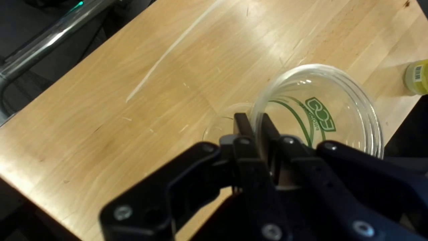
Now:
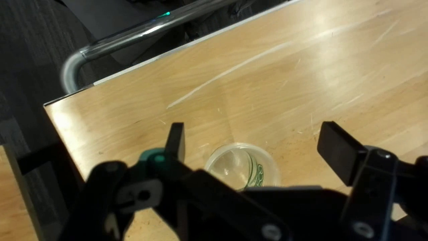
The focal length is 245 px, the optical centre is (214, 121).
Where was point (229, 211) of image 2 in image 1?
on the gripper
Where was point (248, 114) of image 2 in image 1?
[217, 79]
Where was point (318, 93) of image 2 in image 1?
[278, 34]
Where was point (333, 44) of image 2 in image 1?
out of view
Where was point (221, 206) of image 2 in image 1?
on the gripper
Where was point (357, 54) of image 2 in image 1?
out of view
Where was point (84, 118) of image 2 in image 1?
[29, 147]
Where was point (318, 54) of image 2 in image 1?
out of view
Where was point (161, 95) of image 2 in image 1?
[114, 89]
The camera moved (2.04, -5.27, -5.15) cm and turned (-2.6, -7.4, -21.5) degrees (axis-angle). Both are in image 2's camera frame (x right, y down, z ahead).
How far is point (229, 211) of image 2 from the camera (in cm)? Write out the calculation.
Match in image 1: it moves with the camera, so can't triangulate
Estimated depth ≈ 7.5 cm
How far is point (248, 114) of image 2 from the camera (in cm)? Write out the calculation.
Match in image 1: (217, 79)
Lens distortion: small
With the camera's turn undone = (217, 79) rotated by (2.6, 7.4, 21.5) degrees = (266, 77)
Shift in y = 77 − 114 = -37 px
Pixels from centre = 77 − 121 = -44 px
Depth = (focal length × move down − pixels from centre × move ahead) ÷ shift = (245 × (-5.27) − (-44) × (-5.15)) ÷ (-37) = (-1291.15 − 226.6) ÷ (-37) = -1517.75 ÷ (-37) = 41.0 cm
